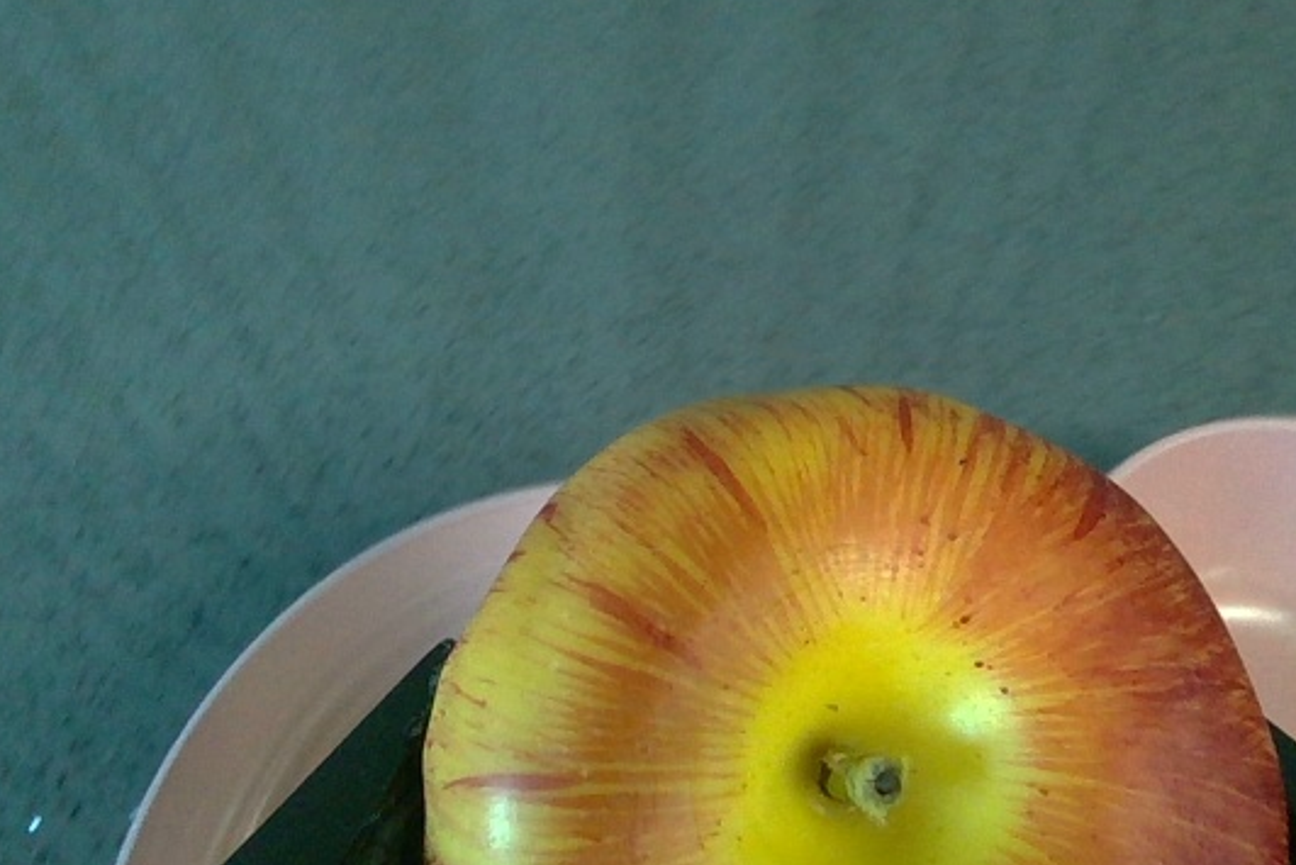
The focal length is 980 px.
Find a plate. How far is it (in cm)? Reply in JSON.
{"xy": [283, 678], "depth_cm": 21.8}
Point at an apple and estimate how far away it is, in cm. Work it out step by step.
Location: (853, 717)
Edge pixels: (434, 704), (1258, 704)
Apparent size = 1258 - 434 = 824 px
Actual size: about 6.1 cm
Distance from the camera = focal length * actual size / apparent size = 980 * 6.1 / 824 = 7.3 cm
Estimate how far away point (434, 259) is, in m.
0.320
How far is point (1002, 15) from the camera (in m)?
0.406
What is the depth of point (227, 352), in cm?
29.7
